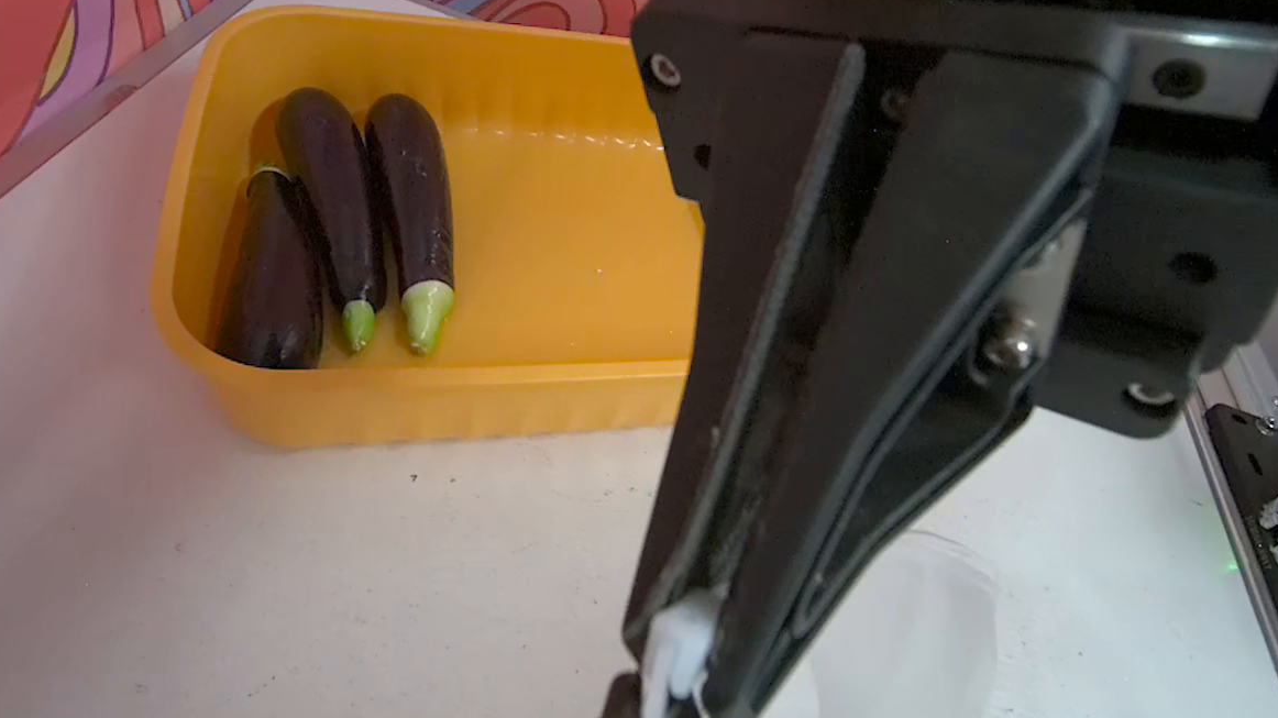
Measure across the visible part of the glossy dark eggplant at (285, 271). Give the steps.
Physical span: about 3.9 cm
Edges: (236, 262), (321, 278)
Span in the image = sqrt((321 - 236)^2 + (278 - 262)^2) = 86 px
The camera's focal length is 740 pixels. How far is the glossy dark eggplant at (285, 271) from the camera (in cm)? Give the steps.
Distance = focal length * physical span / span in the image = 740 * 3.9 / 86 = 33.6 cm
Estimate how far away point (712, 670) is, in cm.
8.7
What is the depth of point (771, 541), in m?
0.087
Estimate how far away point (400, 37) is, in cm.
43.5
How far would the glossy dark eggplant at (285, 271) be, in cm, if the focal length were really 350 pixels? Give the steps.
Distance = focal length * physical span / span in the image = 350 * 3.9 / 86 = 15.9 cm
